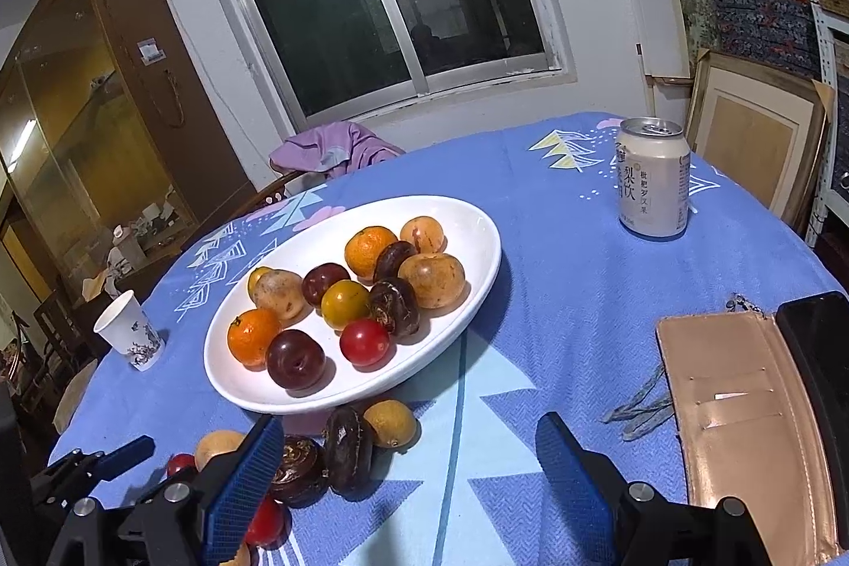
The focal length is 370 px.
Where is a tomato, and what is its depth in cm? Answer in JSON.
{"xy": [365, 339], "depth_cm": 22.3}
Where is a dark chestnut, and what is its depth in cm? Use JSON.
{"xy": [394, 307], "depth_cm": 22.3}
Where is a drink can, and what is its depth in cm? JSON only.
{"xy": [653, 155], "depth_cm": 20.2}
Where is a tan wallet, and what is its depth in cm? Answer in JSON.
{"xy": [709, 355], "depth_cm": 15.6}
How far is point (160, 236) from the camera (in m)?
1.208
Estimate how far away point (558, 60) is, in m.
1.048
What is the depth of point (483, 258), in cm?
25.6
